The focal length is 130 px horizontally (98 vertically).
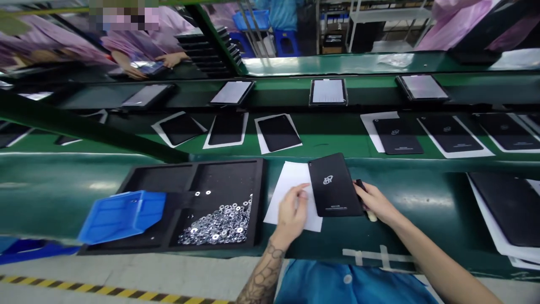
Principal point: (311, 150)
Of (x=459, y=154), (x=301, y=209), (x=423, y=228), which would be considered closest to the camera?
(x=301, y=209)

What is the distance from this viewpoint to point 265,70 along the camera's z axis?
1.842 metres

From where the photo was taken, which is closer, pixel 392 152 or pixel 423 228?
pixel 423 228

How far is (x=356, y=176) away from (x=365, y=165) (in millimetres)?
57

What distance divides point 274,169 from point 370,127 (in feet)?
1.358

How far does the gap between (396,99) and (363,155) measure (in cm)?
37.7

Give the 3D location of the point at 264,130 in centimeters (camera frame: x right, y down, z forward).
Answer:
(-18.9, -10.7, 52.9)

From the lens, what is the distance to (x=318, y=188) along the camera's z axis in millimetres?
375

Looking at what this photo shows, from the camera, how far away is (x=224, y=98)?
1136 mm

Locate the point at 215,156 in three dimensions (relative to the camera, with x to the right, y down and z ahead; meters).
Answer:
(-0.341, 0.027, 0.465)

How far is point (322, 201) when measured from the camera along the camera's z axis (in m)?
0.357

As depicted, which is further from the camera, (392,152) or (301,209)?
(392,152)

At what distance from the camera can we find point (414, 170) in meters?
0.394

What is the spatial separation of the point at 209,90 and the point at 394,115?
893 millimetres

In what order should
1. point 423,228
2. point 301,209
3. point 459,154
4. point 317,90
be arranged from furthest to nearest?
point 317,90, point 459,154, point 423,228, point 301,209

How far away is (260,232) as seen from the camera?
13.68 inches

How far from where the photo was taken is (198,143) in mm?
528

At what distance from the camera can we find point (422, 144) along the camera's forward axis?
465 mm

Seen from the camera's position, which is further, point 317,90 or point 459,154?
point 317,90

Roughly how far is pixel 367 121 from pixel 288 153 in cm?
35.8

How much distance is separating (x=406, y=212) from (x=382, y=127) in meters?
0.376

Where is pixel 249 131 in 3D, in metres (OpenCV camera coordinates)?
(-0.255, -0.107, 0.538)

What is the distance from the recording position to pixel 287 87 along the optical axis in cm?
64.0
